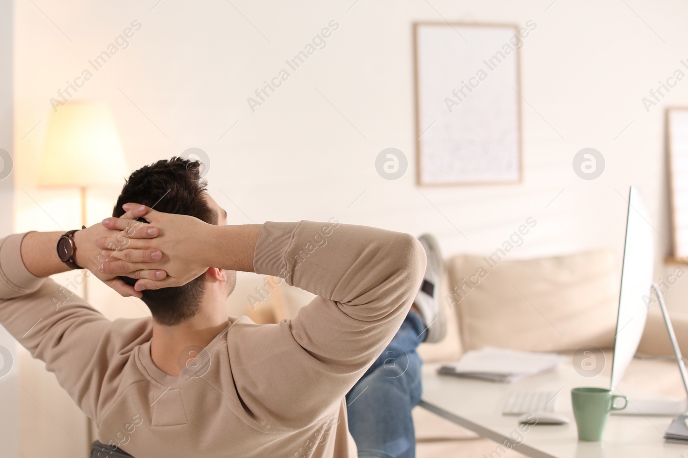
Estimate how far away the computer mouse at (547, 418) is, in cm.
132.1
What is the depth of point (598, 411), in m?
1.197
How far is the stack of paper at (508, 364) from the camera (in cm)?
186.8
